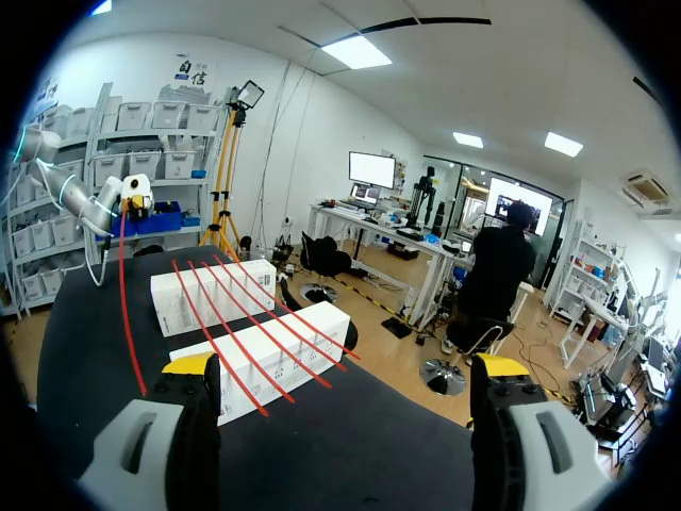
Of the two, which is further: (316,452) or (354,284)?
(354,284)

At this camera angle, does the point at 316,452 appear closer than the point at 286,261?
Yes

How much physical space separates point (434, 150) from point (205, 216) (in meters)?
5.67

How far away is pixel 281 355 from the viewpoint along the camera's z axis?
265 millimetres

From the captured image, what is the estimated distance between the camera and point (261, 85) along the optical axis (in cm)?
189.4

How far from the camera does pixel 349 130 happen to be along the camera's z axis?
128.82 inches

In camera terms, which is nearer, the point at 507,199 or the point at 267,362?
the point at 267,362

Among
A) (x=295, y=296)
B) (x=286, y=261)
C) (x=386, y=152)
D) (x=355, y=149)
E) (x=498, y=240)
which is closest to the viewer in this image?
(x=498, y=240)

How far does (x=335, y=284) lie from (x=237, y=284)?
2053 millimetres

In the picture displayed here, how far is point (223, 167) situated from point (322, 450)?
262.8cm

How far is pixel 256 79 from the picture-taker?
71.40 inches

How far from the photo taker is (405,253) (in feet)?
12.92

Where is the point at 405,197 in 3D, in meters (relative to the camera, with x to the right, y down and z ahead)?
(1.572, -1.654, 5.581)

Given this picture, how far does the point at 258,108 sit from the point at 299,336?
273.7 cm

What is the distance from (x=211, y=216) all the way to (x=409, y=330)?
2.25 meters

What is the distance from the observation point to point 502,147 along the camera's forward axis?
3195 millimetres

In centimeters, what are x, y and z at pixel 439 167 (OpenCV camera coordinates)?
(253.7, -250.6, 531.1)

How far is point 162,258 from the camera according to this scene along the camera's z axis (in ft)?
1.96

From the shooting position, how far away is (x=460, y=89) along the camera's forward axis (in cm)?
191.5

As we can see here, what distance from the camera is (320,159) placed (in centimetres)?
309.5

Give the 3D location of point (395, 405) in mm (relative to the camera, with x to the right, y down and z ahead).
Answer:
(84, 245, 317)

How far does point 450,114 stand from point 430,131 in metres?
1.32

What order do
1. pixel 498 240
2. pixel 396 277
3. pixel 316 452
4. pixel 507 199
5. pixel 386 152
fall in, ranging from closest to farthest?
pixel 316 452
pixel 498 240
pixel 507 199
pixel 396 277
pixel 386 152
